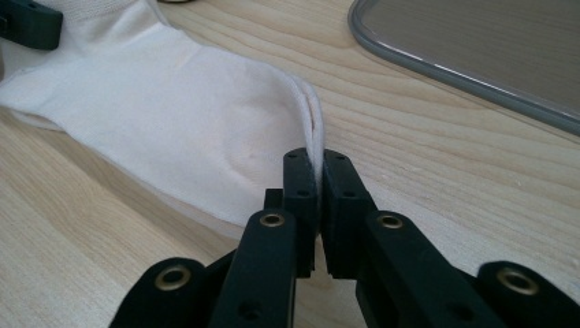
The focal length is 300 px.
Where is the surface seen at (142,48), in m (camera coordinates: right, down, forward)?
(-0.083, -0.066, 0.168)

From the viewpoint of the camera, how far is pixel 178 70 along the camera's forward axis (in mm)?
162

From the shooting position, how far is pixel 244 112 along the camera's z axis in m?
0.14

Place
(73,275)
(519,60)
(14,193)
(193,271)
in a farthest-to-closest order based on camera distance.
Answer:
1. (519,60)
2. (14,193)
3. (73,275)
4. (193,271)

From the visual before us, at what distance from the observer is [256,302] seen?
49 mm

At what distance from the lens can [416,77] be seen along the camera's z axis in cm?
16.1

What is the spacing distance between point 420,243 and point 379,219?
1.1 cm

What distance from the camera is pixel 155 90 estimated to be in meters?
0.15

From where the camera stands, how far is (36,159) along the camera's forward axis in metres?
0.14

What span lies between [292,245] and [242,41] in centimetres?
15.5

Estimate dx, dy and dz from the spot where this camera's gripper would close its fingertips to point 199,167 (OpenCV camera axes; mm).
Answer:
(-45, -5, 7)

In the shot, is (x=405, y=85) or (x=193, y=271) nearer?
(x=193, y=271)

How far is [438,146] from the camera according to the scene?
0.14m

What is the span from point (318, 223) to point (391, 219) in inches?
0.86

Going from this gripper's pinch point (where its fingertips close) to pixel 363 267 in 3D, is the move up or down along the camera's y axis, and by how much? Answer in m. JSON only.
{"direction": "down", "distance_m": 0.019}

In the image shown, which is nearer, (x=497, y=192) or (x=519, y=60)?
(x=497, y=192)

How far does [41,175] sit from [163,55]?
0.09m

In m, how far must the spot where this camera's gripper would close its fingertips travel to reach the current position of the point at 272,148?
0.02

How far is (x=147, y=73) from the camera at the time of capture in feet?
0.53

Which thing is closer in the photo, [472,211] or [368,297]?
[368,297]

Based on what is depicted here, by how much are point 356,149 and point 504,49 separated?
4.36 inches

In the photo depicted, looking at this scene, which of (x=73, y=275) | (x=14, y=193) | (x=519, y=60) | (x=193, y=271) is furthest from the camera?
(x=519, y=60)

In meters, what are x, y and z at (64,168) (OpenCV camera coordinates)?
(-0.107, 0.002, 0.141)

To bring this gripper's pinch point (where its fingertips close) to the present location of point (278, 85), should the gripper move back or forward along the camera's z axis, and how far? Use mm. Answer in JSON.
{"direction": "forward", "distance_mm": 22}

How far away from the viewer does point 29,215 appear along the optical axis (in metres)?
0.13

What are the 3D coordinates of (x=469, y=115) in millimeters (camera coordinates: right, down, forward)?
(89, -24, 146)

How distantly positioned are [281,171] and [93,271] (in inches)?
3.27
